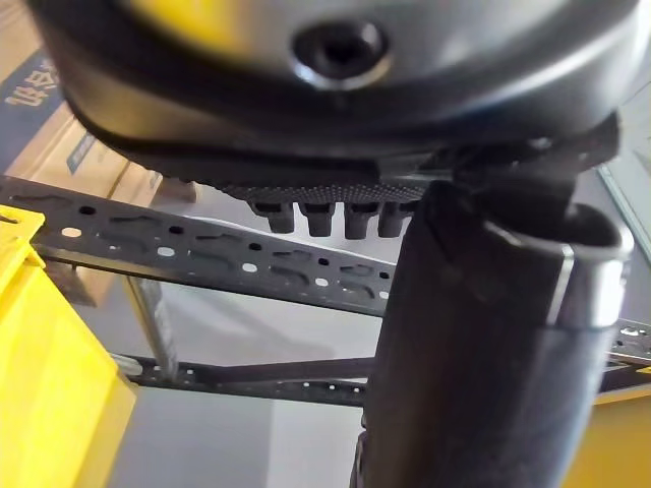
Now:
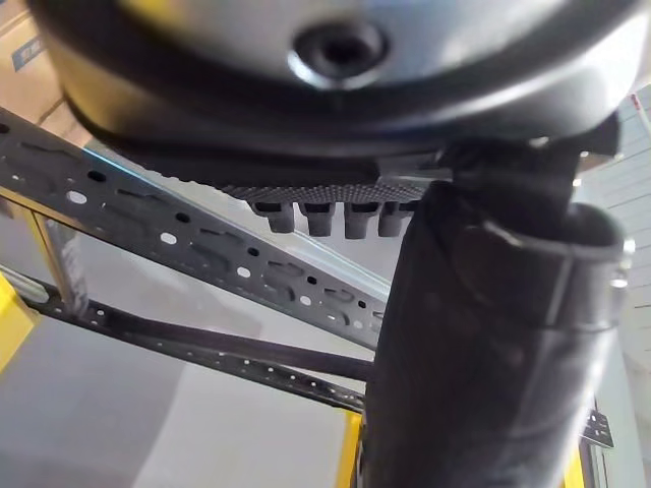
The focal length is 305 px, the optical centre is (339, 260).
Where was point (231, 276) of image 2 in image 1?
[312, 288]
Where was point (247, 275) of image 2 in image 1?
[325, 283]
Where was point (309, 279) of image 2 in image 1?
[381, 274]
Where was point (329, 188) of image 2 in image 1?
on the gripper
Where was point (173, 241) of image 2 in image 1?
[254, 269]
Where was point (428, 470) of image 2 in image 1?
on the gripper
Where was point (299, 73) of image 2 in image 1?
moved
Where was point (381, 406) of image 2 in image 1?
on the gripper
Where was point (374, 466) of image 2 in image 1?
on the gripper
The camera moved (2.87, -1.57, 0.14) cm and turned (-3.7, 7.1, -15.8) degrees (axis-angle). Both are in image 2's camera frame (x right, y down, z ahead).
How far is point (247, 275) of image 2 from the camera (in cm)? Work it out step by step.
Same point in image 1: (325, 283)
Lens distortion: small
Corrected for the turn = (325, 283) rotated by (3.7, -7.1, 15.8) degrees = (284, 254)
Parallax in x = 284 - 247 = 37 px
Pixels from centre = 284 - 339 = -55 px
Depth = (focal length × move right - pixels from centre × move ahead) / parallax = (305 × 2.87 - (-55) × 0.14) / 37 = (875.35 - (-7.7)) / 37 = 883.05 / 37 = 23.9 cm
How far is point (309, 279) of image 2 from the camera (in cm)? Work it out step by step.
Same point in image 1: (381, 274)
Lens distortion: small
Corrected for the turn = (381, 274) rotated by (3.7, -7.1, 15.8) degrees = (341, 260)
Parallax in x = 341 - 309 = 32 px
Pixels from centre = 341 - 339 = 2 px
Depth = (focal length × move right - pixels from centre × move ahead) / parallax = (305 × 2.87 - 2 × 0.14) / 32 = (875.35 - 0.28) / 32 = 875.07 / 32 = 27.3 cm
